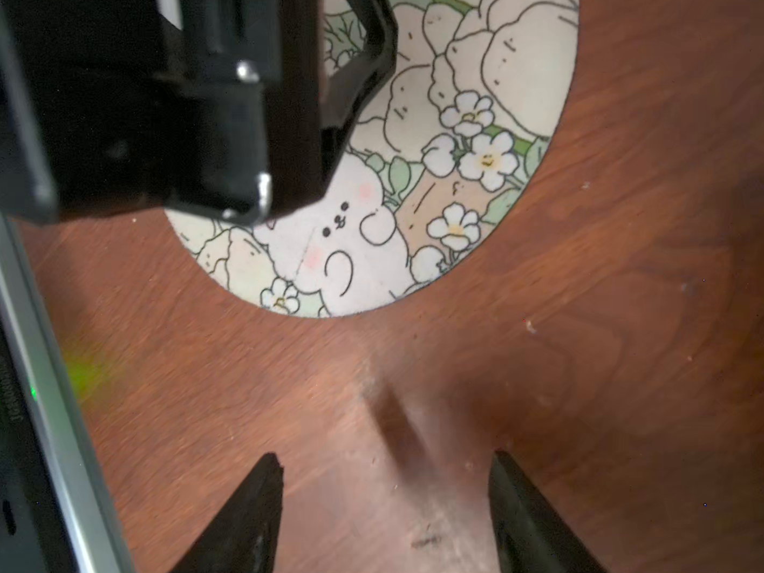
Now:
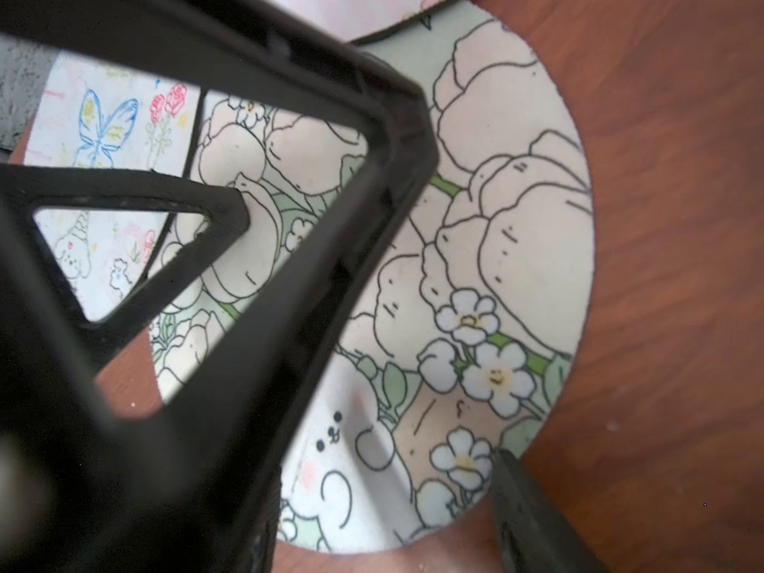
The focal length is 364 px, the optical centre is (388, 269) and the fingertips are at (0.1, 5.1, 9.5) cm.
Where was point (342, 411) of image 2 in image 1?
[349, 201]
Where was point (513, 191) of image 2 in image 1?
[516, 9]
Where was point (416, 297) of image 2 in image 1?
[424, 100]
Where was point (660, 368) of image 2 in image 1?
[628, 138]
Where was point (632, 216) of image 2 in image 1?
[618, 24]
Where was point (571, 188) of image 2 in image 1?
[564, 6]
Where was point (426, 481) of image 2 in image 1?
[421, 248]
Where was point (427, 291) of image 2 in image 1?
[434, 95]
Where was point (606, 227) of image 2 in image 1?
[587, 37]
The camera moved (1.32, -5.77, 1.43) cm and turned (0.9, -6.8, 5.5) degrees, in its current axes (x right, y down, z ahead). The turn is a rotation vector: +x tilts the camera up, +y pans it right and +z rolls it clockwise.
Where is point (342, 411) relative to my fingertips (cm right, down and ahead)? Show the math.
Same point in image 1: (349, 201)
Lens distortion: small
Corrected for the turn = (349, 201) rotated by (-0.9, 6.8, -5.5) degrees = (386, 209)
Parallax in y = 209 − 411 = -202 px
Pixels from centre = 209 − 269 = -60 px
Depth = (focal length × move down − pixels from centre × move ahead) / parallax = (364 × (-5.77) − (-60) × 1.43) / (-202) = (-2100.28 − (-85.8)) / (-202) = -2014.48 / (-202) = 10.0 cm
Right of the camera ≈ -1.3 cm
Down from the camera ≈ 3.6 cm
From the fingertips = (right, down, depth) − fingertips = (-1.3, 3.6, 10.0) − (0.1, 5.1, 9.5) = (-1.4, -1.5, 0.5) cm
Between the fingers? maybe
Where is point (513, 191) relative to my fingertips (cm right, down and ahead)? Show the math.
Same point in image 1: (516, 9)
Lens distortion: small
Corrected for the turn = (516, 9) rotated by (-0.9, 6.8, -5.5) degrees = (538, -8)
Parallax in y = -8 − 191 = -199 px
Pixels from centre = -8 − 269 = -277 px
Depth = (focal length × move down − pixels from centre × move ahead) / parallax = (364 × (-5.77) − (-277) × 1.43) / (-199) = (-2100.28 − (-396.11)) / (-199) = -1704.17 / (-199) = 8.6 cm
Right of the camera = (x − centre x) × depth / focal length = (513 − 388) × 8.6 / 364 = 3.0 cm
Down from the camera = (y − centre y) × depth / focal length = (191 − 269) × 8.6 / 364 = -1.8 cm
From the fingertips = (right, down, depth) − fingertips = (3.0, -1.8, 8.6) − (0.1, 5.1, 9.5) = (2.9, -6.9, -0.9) cm
Between the fingers? no
